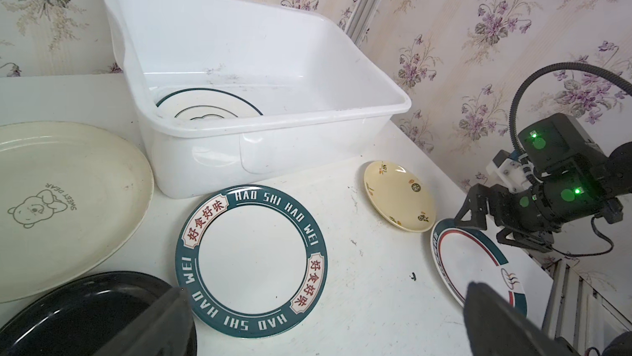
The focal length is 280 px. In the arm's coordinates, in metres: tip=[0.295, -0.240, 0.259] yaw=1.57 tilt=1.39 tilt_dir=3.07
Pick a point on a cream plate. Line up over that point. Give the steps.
Cream plate: pixel (43, 190)
Spot straight below the gripper: below the picture
Error right in the picture ~ -0.237 m
Error up in the picture ~ 0.171 m
Picture right, in the arm's axes = (cos(yaw), sin(yaw)) = (cos(1.57), sin(1.57)) = (0.001, 1.000)
Picture up, in the arm's axes = (-sin(yaw), cos(yaw)) = (-1.000, 0.001)
Move = error right * picture right + error up * picture up = -0.237 * (0.001, 1.000) + 0.171 * (-1.000, 0.001) = (-0.171, -0.237) m
Goal = tip + move = (0.295, -0.240) + (-0.171, -0.237) = (0.124, -0.477) m
Length of the move = sqrt((-0.171)**2 + (-0.237)**2) = 0.292 m
Lined up already (within 0.02 m)? 0.292 >= 0.02, so no
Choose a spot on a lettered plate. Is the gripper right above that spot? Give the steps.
Lettered plate: pixel (250, 244)
Spot straight below the gripper: below the picture
Error right in the picture ~ -0.009 m
Error up in the picture ~ 0.164 m
Picture right, in the arm's axes = (cos(yaw), sin(yaw)) = (cos(1.57), sin(1.57)) = (0.001, 1.000)
Picture up, in the arm's axes = (-sin(yaw), cos(yaw)) = (-1.000, 0.001)
Move = error right * picture right + error up * picture up = -0.009 * (0.001, 1.000) + 0.164 * (-1.000, 0.001) = (-0.164, -0.009) m
Goal = tip + move = (0.295, -0.240) + (-0.164, -0.009) = (0.131, -0.249) m
Length of the move = sqrt((-0.164)**2 + (-0.009)**2) = 0.164 m
Lined up (within 0.02 m)? 0.164 >= 0.02, so no
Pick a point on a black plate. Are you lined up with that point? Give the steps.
Black plate: pixel (71, 322)
Spot straight below the gripper: below the picture
Error right in the picture ~ -0.142 m
Error up in the picture ~ 0.061 m
Picture right, in the arm's axes = (cos(yaw), sin(yaw)) = (cos(1.57), sin(1.57)) = (0.001, 1.000)
Picture up, in the arm's axes = (-sin(yaw), cos(yaw)) = (-1.000, 0.001)
Move = error right * picture right + error up * picture up = -0.142 * (0.001, 1.000) + 0.061 * (-1.000, 0.001) = (-0.061, -0.142) m
Goal = tip + move = (0.295, -0.240) + (-0.061, -0.142) = (0.234, -0.382) m
Length of the move = sqrt((-0.061)**2 + (-0.142)**2) = 0.155 m
Lined up (within 0.02 m)? 0.155 >= 0.02, so no
